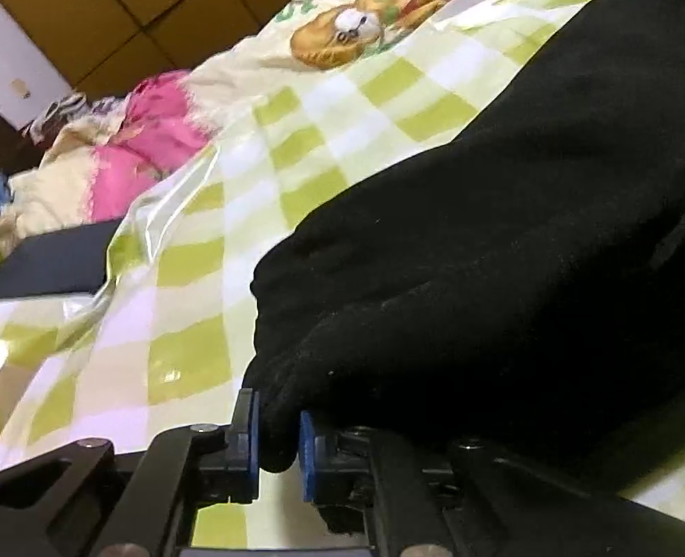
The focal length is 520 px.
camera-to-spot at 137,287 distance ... 38.6 cm.
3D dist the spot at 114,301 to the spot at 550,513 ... 39.1 cm.
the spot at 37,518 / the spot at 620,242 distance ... 14.3 cm.
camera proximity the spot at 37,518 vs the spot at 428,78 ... The spot at 37,518.
